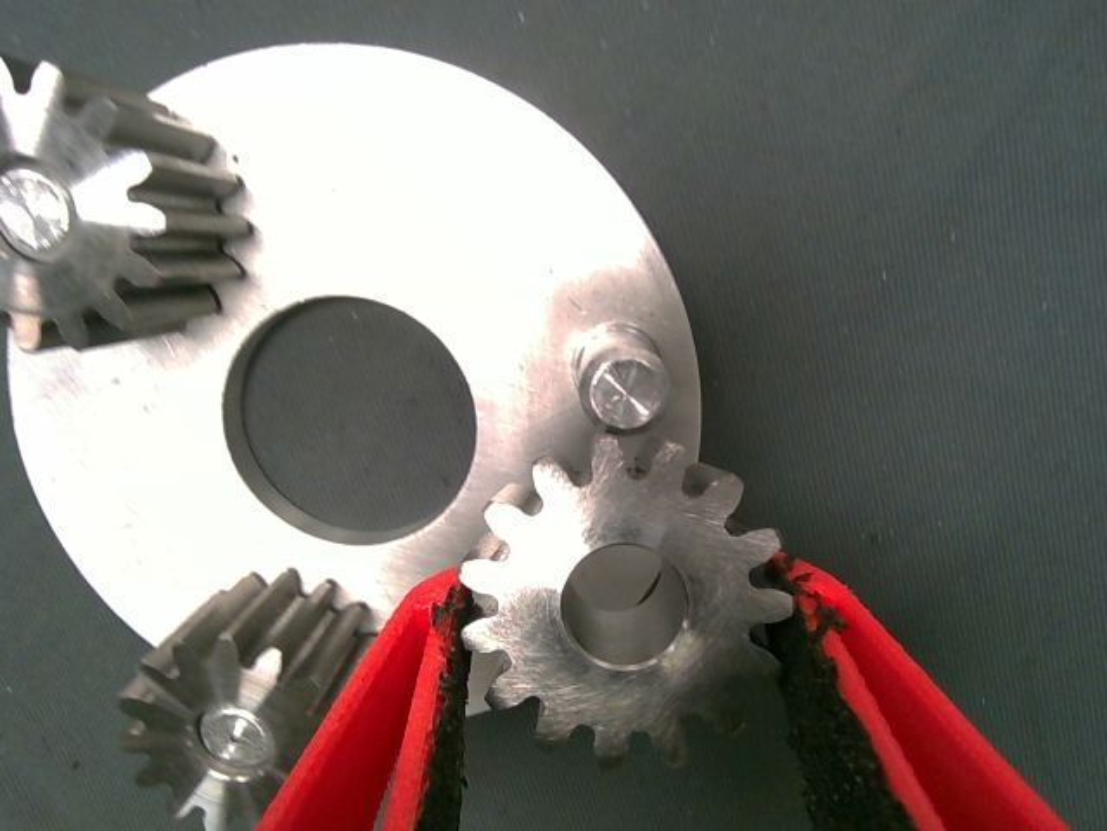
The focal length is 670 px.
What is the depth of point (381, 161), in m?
0.12
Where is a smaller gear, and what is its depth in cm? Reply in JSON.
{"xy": [116, 229], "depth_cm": 9.6}
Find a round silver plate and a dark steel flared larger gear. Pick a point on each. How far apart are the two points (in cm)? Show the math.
Round silver plate: pixel (412, 189), depth: about 12.0 cm
Dark steel flared larger gear: pixel (229, 700), depth: about 11.0 cm
Offset in the image plane: about 9.3 cm
Depth offset = 12.0 - 11.0 = 1.0 cm
Total distance = sqrt(offset in the image plane^2 + depth offset^2) = sqrt(9.3^2 + 1.0^2) = 9.4 cm
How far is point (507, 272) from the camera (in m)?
0.12
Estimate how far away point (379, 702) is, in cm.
7.2
